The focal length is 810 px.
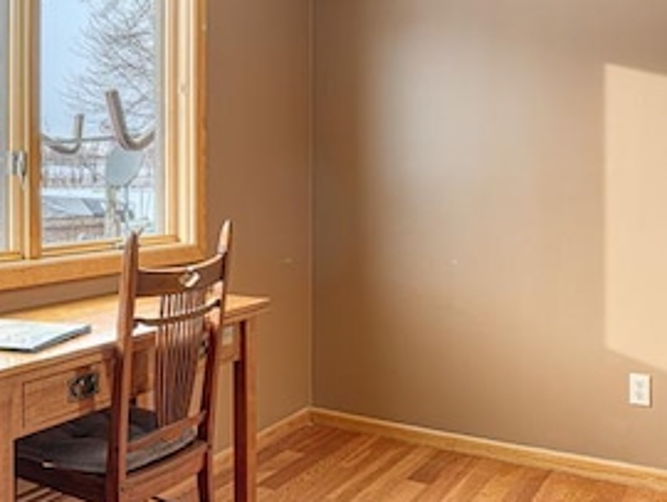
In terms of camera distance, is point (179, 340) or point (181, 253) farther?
point (181, 253)

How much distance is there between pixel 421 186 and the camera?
358cm

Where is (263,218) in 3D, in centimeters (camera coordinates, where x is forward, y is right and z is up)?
(350, -31, 15)

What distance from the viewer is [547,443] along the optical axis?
3394 millimetres

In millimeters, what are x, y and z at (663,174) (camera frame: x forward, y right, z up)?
(3081, 1239, 296)

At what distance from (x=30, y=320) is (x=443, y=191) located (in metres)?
1.91

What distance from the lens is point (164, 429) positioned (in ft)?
6.90

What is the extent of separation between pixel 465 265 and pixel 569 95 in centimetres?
83

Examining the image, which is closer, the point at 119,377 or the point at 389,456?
the point at 119,377

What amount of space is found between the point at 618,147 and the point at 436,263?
91 centimetres

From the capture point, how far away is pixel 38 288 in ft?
7.98

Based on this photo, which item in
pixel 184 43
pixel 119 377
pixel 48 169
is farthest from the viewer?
pixel 184 43

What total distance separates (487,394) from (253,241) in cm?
119

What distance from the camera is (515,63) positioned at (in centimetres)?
333

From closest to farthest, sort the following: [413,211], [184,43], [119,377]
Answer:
1. [119,377]
2. [184,43]
3. [413,211]

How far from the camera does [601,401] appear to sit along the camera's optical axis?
3.27m

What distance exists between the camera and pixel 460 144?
3474mm

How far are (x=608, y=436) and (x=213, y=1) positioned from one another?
2.32 metres

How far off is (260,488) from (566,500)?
114 cm

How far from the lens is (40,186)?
2441mm

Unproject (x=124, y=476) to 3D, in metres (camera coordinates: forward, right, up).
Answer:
(1.96, -0.50, -0.54)

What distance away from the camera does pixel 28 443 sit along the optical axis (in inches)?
82.5
